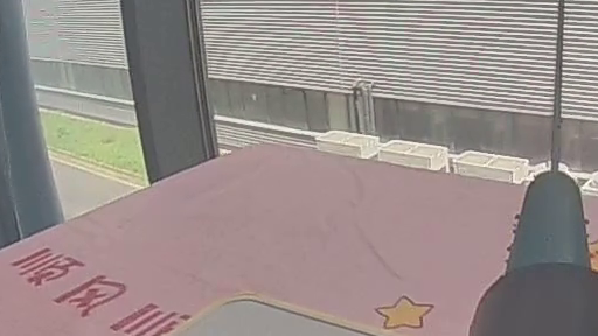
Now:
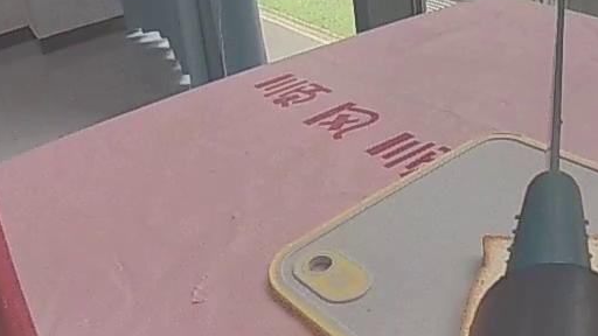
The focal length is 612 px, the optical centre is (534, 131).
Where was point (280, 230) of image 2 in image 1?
out of view
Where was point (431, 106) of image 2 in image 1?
[178, 272]
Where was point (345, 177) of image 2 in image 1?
out of view
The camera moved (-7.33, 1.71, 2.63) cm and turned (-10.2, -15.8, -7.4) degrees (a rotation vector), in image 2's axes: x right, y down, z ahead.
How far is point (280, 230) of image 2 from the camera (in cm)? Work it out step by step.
Same point in image 1: out of view, so can't triangulate
Estimated depth: about 32.9 cm
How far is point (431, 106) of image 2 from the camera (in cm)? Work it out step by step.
Same point in image 1: (178, 272)
Lens distortion: too large to triangulate
Estimated depth: about 47.0 cm
